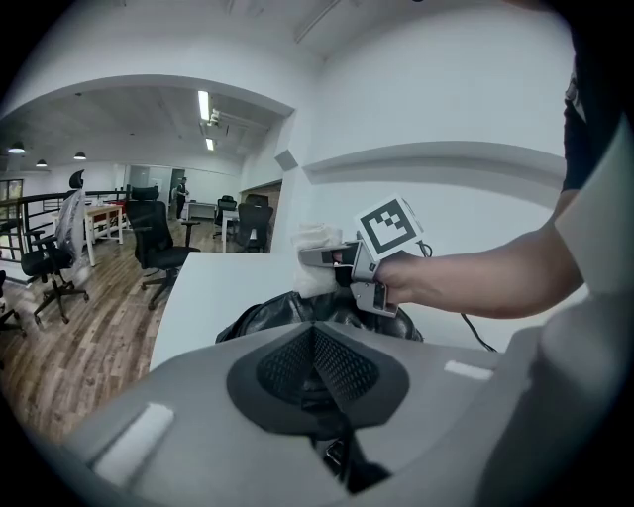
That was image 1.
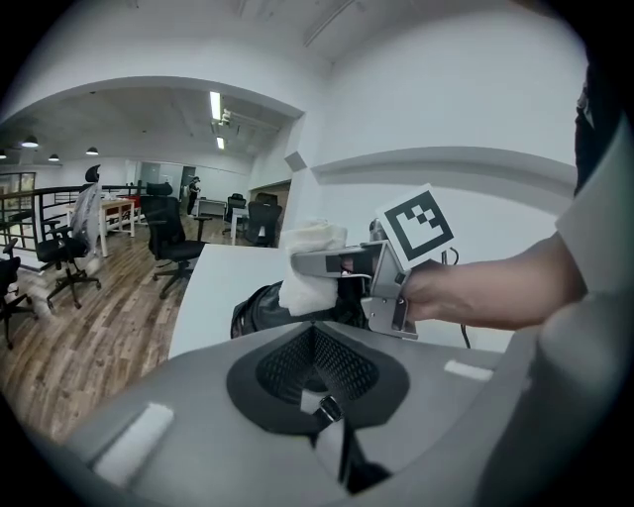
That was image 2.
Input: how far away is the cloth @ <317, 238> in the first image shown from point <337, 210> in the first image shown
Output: 1.06m
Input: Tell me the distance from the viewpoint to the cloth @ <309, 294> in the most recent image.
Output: 0.20m
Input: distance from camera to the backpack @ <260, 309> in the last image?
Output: 0.31m
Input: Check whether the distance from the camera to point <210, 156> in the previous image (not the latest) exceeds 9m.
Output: No
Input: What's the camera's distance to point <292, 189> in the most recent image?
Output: 1.80m
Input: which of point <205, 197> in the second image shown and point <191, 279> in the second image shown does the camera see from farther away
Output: Point <205, 197> in the second image shown
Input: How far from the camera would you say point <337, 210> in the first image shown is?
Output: 1.24m
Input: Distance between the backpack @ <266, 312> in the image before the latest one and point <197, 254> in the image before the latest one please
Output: 0.56m
